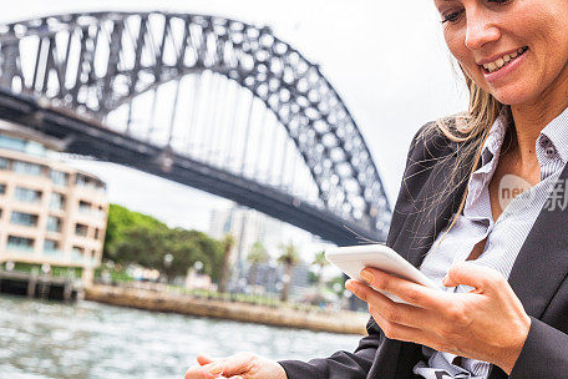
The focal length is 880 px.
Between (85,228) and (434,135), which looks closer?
(434,135)

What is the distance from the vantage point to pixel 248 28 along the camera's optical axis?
2105 inches

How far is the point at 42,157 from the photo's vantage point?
39168 millimetres

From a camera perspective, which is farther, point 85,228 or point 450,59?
point 85,228

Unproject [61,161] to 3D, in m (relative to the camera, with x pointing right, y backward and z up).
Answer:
(-10.39, -41.17, 1.31)

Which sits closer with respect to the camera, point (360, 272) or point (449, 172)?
point (360, 272)

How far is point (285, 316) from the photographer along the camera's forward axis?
43.3 metres

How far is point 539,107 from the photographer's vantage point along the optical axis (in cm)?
143

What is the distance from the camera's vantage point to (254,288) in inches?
2079

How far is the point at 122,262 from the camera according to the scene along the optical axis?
165ft

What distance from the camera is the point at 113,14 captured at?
5253 centimetres

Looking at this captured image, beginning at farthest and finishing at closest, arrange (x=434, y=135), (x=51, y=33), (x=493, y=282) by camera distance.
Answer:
(x=51, y=33)
(x=434, y=135)
(x=493, y=282)

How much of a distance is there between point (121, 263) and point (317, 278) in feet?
50.5

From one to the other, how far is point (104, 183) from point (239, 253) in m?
10.5

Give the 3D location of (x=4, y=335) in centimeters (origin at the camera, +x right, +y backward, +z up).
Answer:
(-585, -1839, -306)

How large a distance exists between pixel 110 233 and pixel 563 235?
5373 cm

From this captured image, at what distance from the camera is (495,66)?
132 centimetres

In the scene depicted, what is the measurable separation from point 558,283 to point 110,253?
51.3 m

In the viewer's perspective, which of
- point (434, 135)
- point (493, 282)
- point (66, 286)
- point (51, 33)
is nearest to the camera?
point (493, 282)

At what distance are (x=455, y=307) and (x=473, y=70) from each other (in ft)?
1.71

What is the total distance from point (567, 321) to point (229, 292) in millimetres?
50898

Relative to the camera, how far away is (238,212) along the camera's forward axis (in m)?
53.2

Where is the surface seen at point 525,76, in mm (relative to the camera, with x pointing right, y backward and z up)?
(354, -1301, 166)
